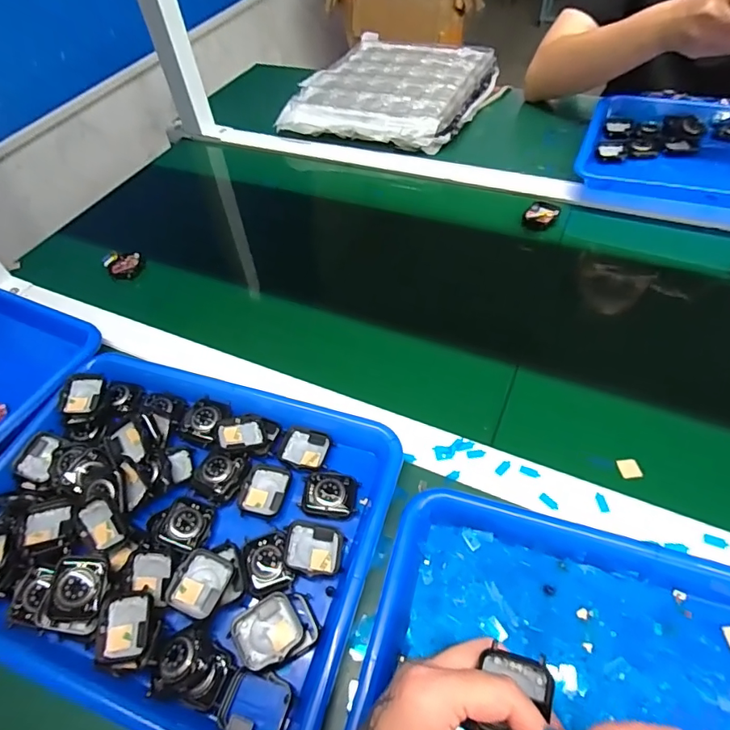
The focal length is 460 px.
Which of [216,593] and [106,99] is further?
[106,99]

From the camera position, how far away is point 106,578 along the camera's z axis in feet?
1.070

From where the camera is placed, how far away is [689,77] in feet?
2.461

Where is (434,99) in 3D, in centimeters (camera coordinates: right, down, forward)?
(10.3, -40.3, 72.6)

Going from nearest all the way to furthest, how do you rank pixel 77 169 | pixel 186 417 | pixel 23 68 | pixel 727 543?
pixel 727 543, pixel 186 417, pixel 23 68, pixel 77 169

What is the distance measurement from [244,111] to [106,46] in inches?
26.56

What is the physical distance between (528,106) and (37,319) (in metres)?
0.795

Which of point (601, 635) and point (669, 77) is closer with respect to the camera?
point (601, 635)

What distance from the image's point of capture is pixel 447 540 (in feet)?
1.159

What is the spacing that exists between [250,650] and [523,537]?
0.209 meters

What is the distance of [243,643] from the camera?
0.994 ft

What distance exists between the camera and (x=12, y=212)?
106.1 cm

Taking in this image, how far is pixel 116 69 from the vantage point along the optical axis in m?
1.287

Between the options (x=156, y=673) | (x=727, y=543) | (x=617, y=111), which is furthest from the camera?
(x=617, y=111)

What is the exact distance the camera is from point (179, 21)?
0.694 meters

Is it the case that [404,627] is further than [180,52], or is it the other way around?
[180,52]

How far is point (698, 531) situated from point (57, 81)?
1554 mm

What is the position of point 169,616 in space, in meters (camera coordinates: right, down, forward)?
(-0.140, 0.180, 0.319)

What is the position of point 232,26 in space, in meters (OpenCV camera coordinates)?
(-0.449, -1.132, 1.569)

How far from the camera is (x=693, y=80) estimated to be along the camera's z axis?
75.3 centimetres

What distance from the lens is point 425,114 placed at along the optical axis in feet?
2.290

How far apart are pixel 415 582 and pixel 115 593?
21.7cm

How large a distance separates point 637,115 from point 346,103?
42.6cm
